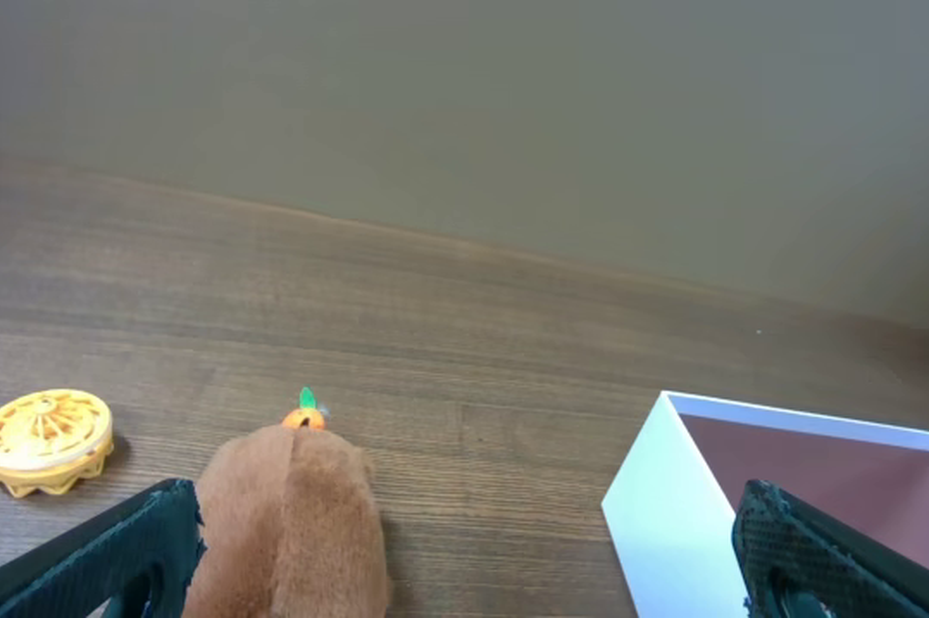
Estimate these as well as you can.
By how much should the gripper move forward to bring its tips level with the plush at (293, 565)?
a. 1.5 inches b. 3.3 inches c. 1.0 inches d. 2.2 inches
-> d
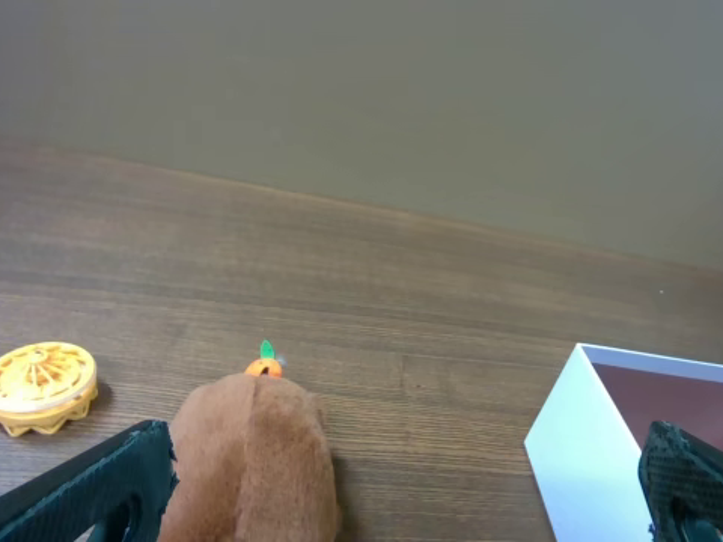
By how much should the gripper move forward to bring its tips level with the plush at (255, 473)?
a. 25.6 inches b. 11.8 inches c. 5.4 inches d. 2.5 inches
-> d
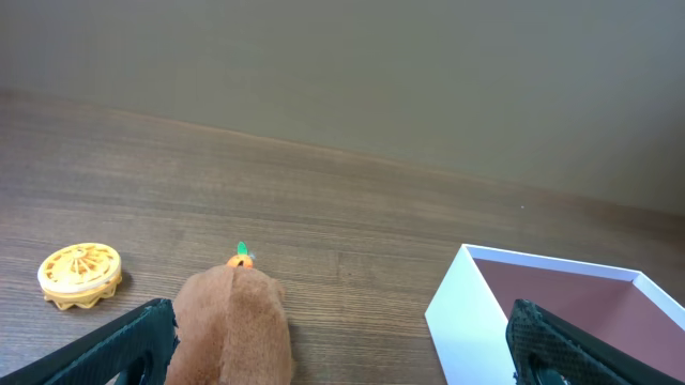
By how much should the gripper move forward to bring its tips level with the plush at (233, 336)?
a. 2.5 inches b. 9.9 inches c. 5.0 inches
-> a
